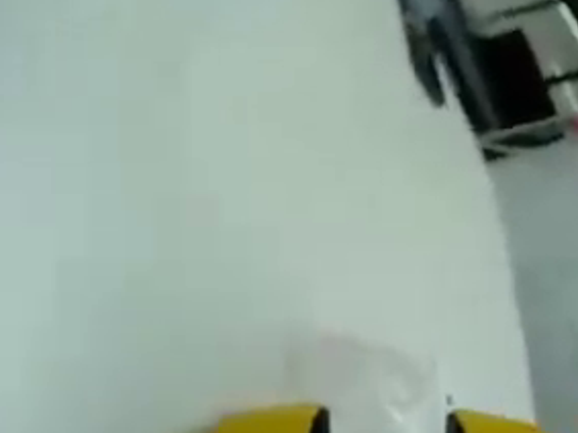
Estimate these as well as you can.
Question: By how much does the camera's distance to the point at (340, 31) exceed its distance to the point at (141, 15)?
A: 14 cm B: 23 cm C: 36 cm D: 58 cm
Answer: A

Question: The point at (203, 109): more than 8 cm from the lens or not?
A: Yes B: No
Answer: A

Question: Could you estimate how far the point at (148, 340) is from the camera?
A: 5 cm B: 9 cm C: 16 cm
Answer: B

